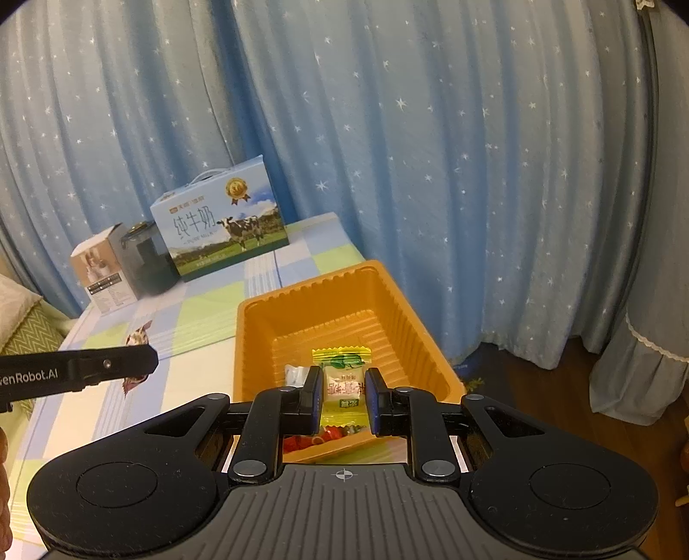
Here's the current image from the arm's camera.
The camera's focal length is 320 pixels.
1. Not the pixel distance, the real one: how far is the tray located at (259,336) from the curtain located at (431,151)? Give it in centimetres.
About 64.8 centimetres, straight-line.
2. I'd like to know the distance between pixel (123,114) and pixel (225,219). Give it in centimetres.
roughly 58.1 centimetres
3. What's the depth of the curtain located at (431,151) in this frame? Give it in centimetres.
76.7 centimetres or so.
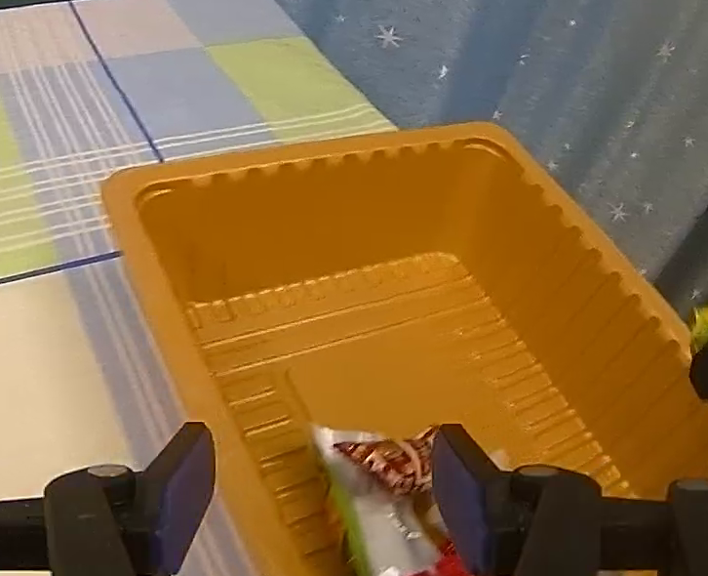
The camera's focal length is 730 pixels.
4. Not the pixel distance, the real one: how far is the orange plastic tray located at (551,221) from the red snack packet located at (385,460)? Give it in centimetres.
About 15.7 centimetres, straight-line.
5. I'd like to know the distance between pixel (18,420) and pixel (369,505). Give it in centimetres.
roughly 14.4 centimetres
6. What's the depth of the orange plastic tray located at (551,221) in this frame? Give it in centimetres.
35.3 centimetres or so.
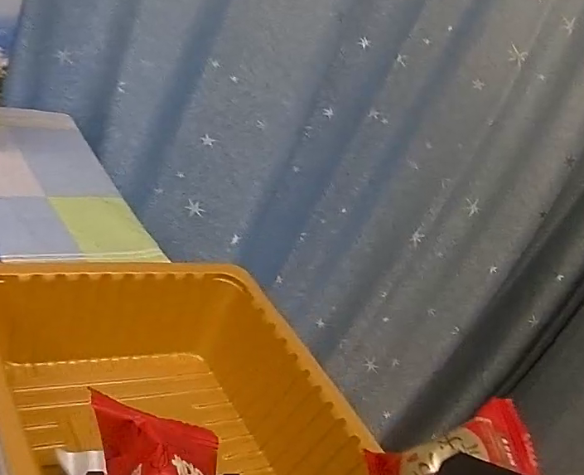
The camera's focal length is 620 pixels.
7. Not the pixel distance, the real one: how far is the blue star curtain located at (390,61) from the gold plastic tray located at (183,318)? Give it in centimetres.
About 67.0 centimetres, straight-line.
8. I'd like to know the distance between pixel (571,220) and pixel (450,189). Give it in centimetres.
roughly 31.8 centimetres
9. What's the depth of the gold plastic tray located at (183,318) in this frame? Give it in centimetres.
44.8 centimetres or so.
